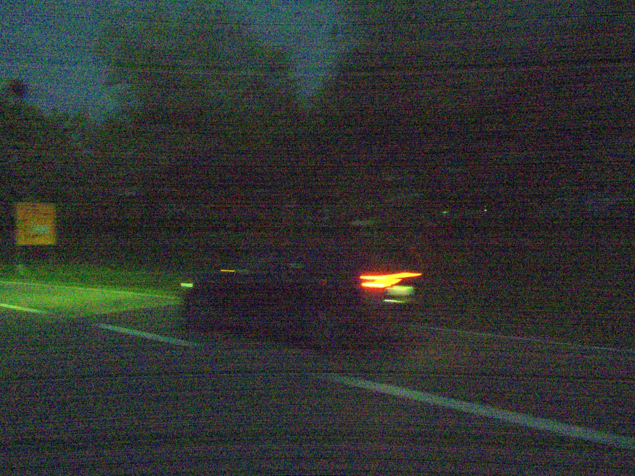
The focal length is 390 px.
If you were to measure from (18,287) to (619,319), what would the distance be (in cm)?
2131

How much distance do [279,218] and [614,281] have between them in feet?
36.1

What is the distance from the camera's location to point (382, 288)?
5.36 metres

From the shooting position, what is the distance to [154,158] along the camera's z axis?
18704mm

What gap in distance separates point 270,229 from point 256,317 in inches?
419

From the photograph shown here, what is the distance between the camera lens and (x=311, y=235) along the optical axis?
15.4m

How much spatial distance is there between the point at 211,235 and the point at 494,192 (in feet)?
39.9

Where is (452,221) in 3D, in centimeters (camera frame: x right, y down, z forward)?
(420, -51, 1221)

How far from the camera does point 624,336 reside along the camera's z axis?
7415 mm

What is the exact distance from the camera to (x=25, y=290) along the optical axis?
1578 centimetres

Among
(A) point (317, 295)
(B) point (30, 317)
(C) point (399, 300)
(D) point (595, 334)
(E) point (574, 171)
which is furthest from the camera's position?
(E) point (574, 171)

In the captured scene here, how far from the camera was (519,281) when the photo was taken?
34.3ft

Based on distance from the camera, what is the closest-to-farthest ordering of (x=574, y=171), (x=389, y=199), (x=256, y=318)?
(x=256, y=318)
(x=574, y=171)
(x=389, y=199)

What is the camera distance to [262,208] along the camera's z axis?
16518 mm

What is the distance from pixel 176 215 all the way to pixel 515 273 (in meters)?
16.0

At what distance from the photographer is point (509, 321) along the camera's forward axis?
8.79m

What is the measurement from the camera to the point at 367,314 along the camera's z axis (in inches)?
216

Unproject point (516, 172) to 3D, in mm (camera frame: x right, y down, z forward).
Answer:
(6989, -2197, 13825)

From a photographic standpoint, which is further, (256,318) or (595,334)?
(595,334)

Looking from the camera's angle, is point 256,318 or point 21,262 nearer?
point 256,318

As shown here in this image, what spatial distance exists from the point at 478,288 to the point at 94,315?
10036 mm

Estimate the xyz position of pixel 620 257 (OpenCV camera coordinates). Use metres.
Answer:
(7.64, 0.47, 9.93)

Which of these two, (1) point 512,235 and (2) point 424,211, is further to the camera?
(2) point 424,211
